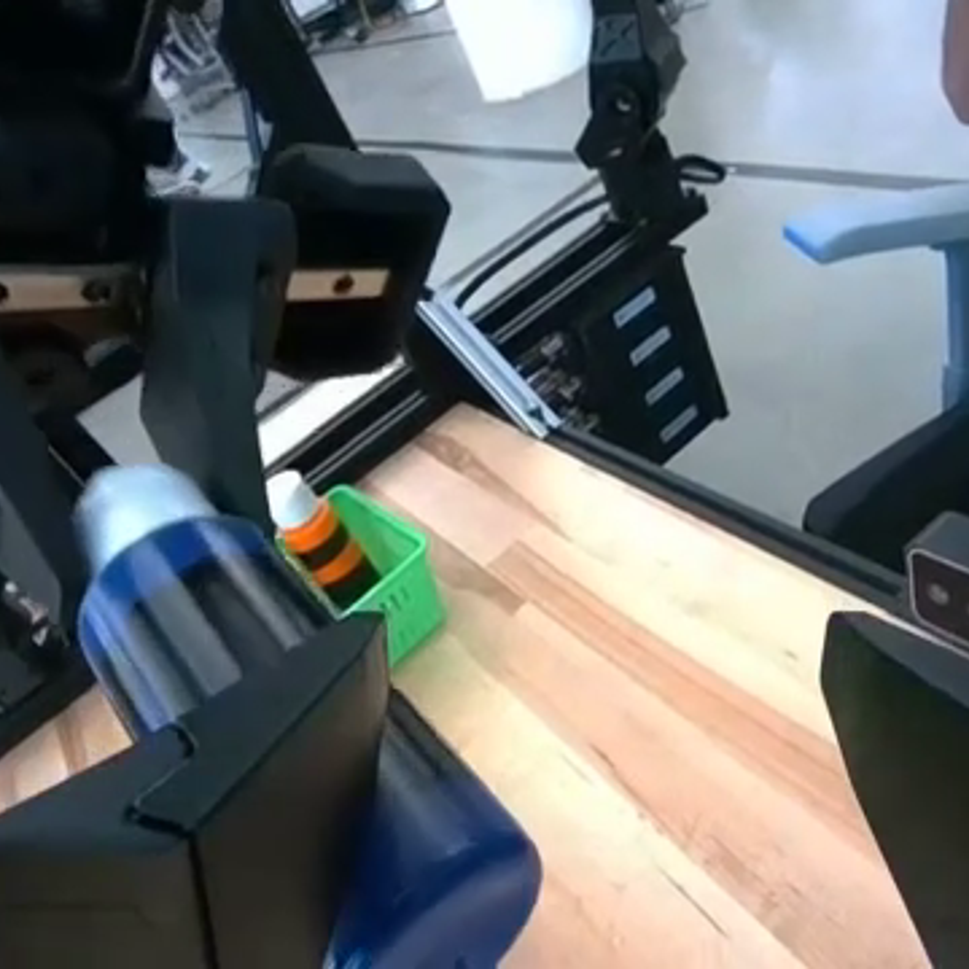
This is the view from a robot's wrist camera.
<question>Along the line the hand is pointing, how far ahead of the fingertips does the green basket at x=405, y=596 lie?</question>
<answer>About 31.9 centimeters.</answer>
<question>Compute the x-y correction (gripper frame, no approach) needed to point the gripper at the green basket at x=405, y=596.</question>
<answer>The gripper should go 7.7 centimeters to the left and 15.4 centimeters down.</answer>
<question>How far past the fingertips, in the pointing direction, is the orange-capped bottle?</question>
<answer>I'd say 36.0 centimeters.</answer>
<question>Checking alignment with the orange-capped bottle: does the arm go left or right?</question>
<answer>Left, judging by the image.</answer>
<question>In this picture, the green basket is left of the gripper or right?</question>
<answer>From what I can see, left.</answer>
